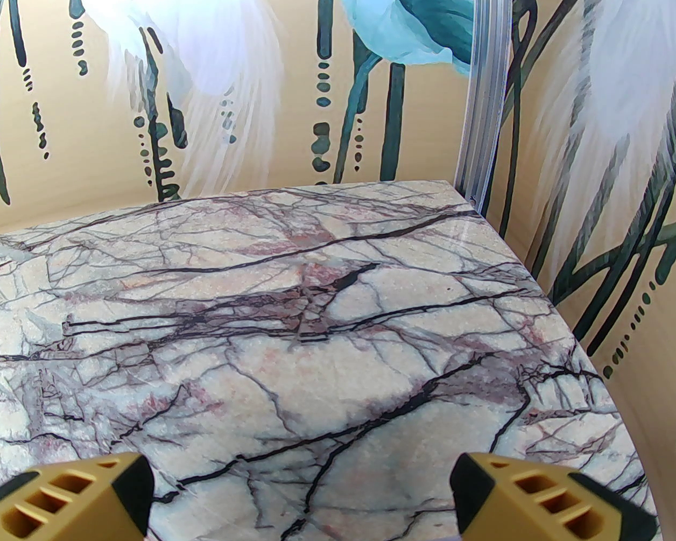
Is point [442, 444] or point [118, 156] the nearer one? Answer in JSON.
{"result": "point [442, 444]"}
Is point [412, 41] nearer to the camera than point [297, 383], or the other way round? Answer in JSON.
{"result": "point [297, 383]"}
Can you tell me whether point [250, 511] or point [548, 451] is closer to the camera? Answer in JSON.
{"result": "point [250, 511]"}
How much distance separates the camera from point [204, 312]? In m, please. Roughly is fine. Answer in JSON.
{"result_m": 0.26}
How distant is point [250, 511] from point [118, 156]? In m, please. Roughly is fine. Answer in JSON.
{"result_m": 0.40}
